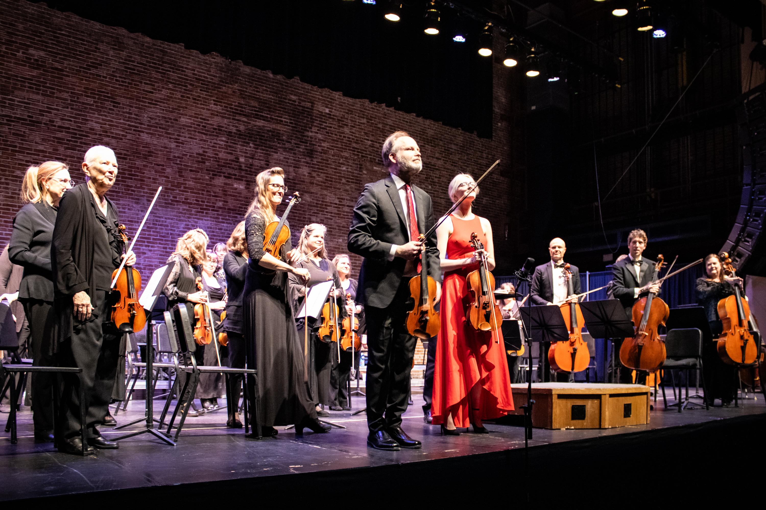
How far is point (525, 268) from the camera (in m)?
3.992
